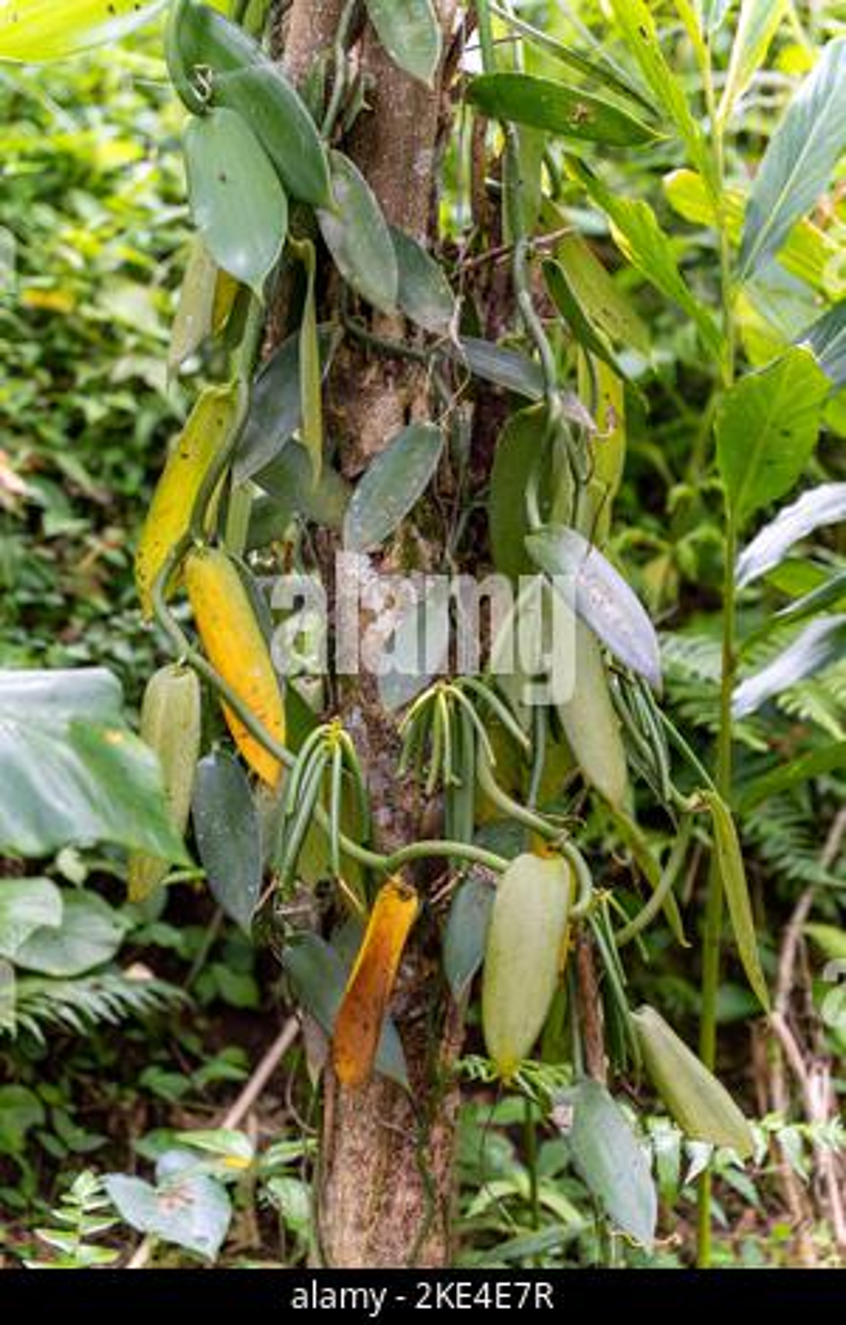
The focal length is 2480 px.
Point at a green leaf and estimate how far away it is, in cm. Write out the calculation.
Pixel: (311, 367)
Edge pixels: (305, 241), (317, 480)
Apparent size = sqrt((317 - 305)**2 + (480 - 241)**2) = 239 px
Real size ~ 14.6 cm
Depth = focal length * real size / apparent size = 2480 * 14.6 / 239 = 151.5 cm
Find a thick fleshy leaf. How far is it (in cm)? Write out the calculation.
Pixel: (737, 895)
Edge pixels: (714, 793), (765, 1010)
Apparent size = sqrt((765 - 714)**2 + (1010 - 793)**2) = 223 px
Real size ~ 14.4 cm
Depth = focal length * real size / apparent size = 2480 * 14.4 / 223 = 160.1 cm
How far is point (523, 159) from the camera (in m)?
1.626
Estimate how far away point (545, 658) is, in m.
1.532
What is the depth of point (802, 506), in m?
2.034
